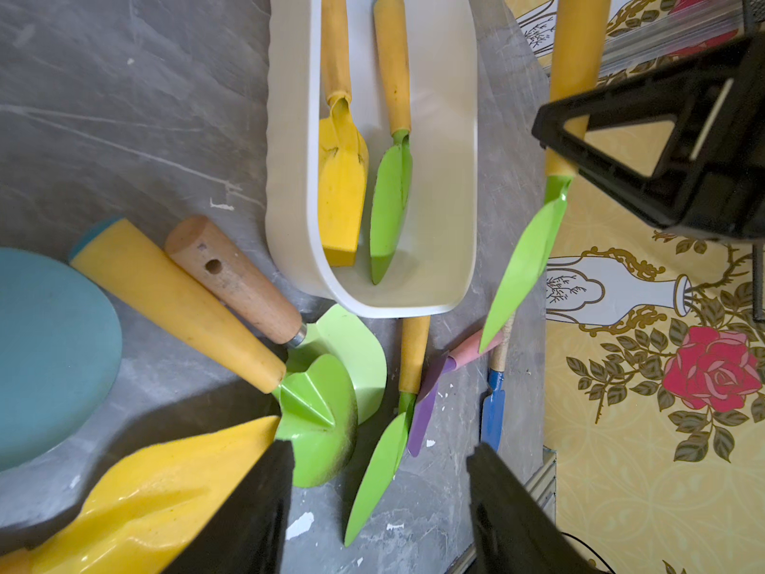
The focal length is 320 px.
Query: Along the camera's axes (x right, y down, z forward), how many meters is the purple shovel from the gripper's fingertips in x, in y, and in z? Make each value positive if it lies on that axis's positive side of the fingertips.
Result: 0.097, 0.025, 0.249
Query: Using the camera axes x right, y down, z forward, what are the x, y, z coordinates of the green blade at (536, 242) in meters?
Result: 0.096, -0.020, 0.188
